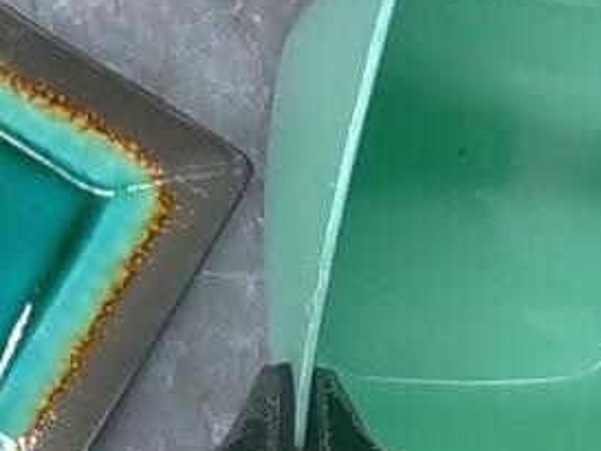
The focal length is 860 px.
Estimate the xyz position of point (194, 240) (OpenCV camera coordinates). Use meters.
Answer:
(-0.042, 0.006, 0.342)

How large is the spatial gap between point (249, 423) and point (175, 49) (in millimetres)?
261

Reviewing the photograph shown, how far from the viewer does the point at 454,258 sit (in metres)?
0.326

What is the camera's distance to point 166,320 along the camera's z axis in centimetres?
34.3

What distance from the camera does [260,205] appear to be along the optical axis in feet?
1.195

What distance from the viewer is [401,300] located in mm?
325

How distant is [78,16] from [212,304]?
128 mm

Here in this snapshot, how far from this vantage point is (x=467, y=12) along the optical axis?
300 millimetres

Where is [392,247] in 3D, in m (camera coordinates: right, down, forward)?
(0.035, 0.009, 0.322)

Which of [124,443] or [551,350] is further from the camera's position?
[124,443]

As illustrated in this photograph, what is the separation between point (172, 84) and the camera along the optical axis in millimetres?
355

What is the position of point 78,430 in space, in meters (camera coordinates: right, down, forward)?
(-0.088, 0.082, 0.339)

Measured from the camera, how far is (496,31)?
30.5 centimetres

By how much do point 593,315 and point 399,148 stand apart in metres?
0.103

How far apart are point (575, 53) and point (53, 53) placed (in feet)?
0.625

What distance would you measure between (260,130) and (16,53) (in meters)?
0.100

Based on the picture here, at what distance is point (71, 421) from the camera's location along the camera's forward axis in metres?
0.339

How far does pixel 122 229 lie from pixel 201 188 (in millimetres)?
35

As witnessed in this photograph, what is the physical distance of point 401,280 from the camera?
12.76 inches
